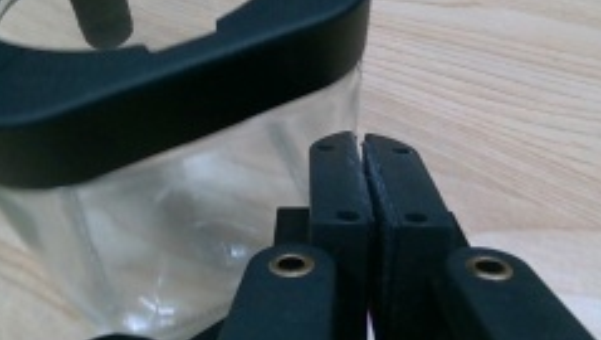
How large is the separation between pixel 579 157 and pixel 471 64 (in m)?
0.053

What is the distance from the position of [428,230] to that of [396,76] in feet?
0.423

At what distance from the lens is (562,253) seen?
0.148 meters

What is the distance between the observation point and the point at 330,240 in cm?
7.8

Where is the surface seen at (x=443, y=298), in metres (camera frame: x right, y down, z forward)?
(0.019, 0.017, 0.071)

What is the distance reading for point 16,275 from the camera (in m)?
0.150

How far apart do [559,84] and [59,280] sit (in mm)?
173

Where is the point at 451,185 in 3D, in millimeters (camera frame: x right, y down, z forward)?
(46, 5, 165)

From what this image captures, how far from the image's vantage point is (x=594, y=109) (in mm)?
183

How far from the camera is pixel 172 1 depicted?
0.230 metres

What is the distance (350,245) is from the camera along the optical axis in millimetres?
78

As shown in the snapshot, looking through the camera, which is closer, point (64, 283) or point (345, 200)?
point (345, 200)

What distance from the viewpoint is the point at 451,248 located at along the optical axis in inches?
3.02

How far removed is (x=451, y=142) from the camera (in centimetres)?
17.6

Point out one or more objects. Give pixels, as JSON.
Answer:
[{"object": "jar", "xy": [159, 200]}]

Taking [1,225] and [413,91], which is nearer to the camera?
[1,225]

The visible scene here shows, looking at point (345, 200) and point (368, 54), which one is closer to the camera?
point (345, 200)

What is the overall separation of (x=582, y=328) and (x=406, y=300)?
24 millimetres
